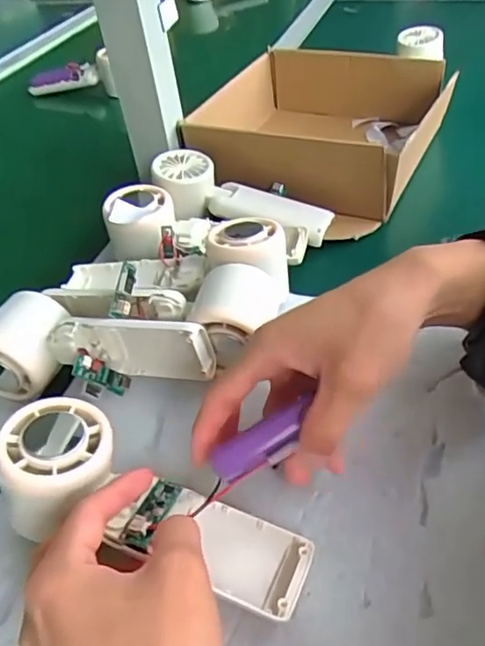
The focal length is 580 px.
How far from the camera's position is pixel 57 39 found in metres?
1.045

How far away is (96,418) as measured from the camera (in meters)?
0.313

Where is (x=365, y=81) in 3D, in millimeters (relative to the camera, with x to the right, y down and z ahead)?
(137, -272, 640)

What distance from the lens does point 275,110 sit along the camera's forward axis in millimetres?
685

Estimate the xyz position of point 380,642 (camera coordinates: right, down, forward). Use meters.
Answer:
(0.062, 0.144, 0.266)

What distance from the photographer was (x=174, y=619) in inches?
8.48

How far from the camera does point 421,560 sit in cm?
28.8

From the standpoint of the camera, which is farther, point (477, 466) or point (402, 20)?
point (402, 20)

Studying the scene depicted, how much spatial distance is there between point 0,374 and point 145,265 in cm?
12.9

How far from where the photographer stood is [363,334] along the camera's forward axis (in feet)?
0.914

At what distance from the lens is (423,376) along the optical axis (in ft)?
1.223

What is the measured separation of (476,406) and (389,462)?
68 millimetres

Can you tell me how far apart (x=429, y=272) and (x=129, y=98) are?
1.147 ft

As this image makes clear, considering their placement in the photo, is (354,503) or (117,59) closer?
(354,503)

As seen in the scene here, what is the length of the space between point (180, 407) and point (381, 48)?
3.027 ft

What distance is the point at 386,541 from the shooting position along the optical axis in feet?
0.977

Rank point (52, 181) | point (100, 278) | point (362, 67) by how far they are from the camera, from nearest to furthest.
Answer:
point (100, 278) < point (362, 67) < point (52, 181)

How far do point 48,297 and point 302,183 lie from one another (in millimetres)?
240

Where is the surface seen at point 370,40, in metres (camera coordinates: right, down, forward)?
(0.232, -0.513, 1.033)

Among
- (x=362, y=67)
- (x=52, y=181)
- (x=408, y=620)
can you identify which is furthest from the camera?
(x=52, y=181)

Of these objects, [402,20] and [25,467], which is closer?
[25,467]

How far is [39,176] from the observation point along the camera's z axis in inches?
29.54

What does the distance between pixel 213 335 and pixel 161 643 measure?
0.188 m
